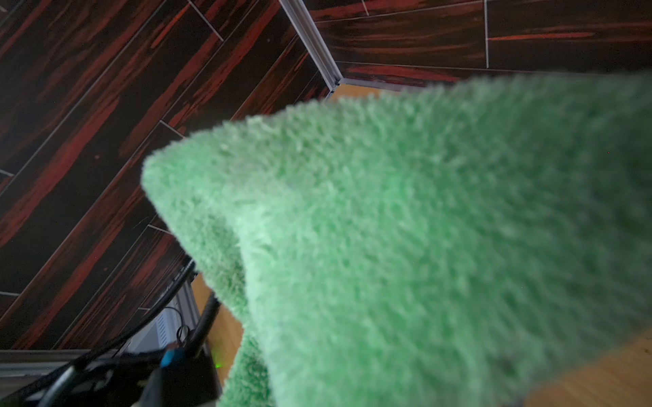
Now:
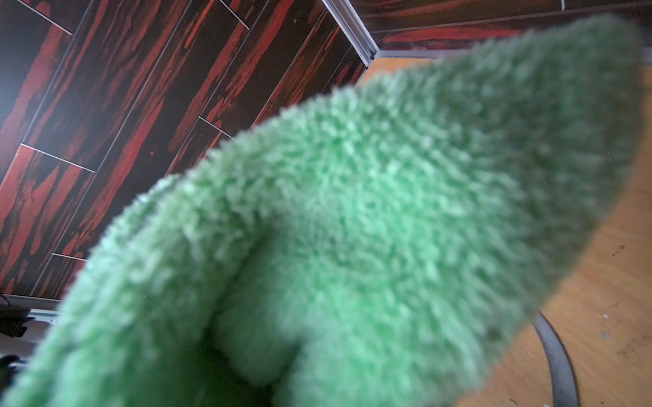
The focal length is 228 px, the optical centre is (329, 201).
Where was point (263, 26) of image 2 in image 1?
[237, 40]
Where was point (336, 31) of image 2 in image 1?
[305, 56]
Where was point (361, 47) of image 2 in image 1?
[327, 73]
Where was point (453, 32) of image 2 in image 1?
[408, 72]
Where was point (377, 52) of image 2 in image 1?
[341, 79]
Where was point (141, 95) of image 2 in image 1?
[91, 90]
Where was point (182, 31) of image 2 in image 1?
[150, 31]
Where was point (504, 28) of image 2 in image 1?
[448, 74]
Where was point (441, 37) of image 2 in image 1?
[398, 74]
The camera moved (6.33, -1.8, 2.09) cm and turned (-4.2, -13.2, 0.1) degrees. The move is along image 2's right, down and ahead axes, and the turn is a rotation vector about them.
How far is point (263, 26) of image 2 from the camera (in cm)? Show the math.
In image 1: (237, 40)
Lens distortion: small, but non-square pixels can throw off triangulation
Depth ≈ 55.1 cm
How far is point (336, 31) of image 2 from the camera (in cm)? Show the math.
In image 1: (305, 56)
Lens distortion: small, but non-square pixels can throw off triangulation
Depth ≈ 63.1 cm
